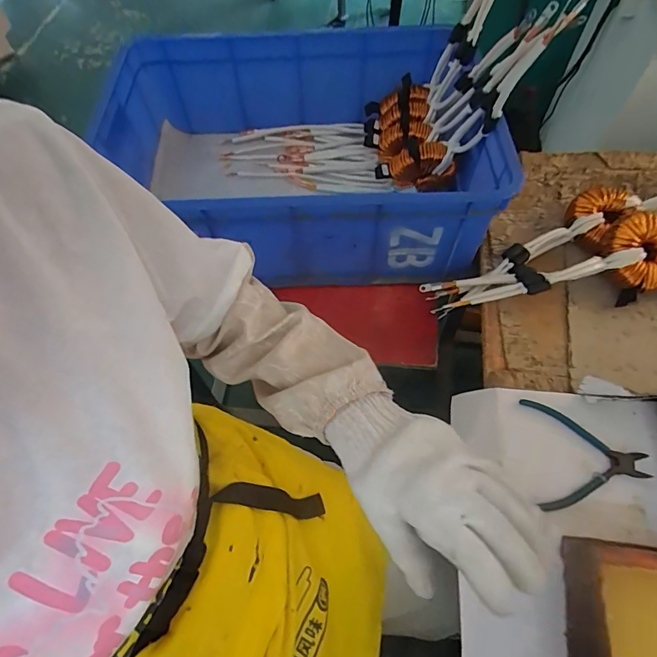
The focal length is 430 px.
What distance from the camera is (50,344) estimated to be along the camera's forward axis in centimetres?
19.4

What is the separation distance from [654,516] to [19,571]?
578mm

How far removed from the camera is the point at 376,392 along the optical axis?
343mm

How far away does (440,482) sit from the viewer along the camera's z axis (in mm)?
289

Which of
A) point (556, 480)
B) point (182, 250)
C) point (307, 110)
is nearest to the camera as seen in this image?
point (182, 250)

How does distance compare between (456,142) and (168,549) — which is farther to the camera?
(456,142)

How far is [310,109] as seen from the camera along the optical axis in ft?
2.995

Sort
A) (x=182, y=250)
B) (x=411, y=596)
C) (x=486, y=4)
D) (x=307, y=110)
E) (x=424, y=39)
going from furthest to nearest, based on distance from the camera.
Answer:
(x=307, y=110)
(x=424, y=39)
(x=486, y=4)
(x=411, y=596)
(x=182, y=250)

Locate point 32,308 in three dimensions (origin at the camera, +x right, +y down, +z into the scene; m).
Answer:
(-0.130, -0.009, 0.188)

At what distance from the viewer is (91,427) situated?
0.209 m

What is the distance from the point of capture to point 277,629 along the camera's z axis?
42.2 cm

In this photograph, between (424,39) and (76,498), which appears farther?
(424,39)

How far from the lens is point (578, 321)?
0.626 metres

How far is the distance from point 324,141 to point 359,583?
31.32 inches

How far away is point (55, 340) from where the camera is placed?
7.70 inches

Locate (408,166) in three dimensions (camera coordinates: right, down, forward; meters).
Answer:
(0.137, -0.278, 0.738)

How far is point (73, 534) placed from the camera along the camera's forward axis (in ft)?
0.720

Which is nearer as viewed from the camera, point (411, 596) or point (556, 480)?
point (556, 480)

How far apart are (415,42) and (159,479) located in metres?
0.836

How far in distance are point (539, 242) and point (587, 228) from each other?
0.240 ft

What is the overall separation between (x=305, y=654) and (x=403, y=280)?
1.742 ft

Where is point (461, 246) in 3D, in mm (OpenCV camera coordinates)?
(207, -129, 676)

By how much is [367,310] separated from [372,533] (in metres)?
0.343
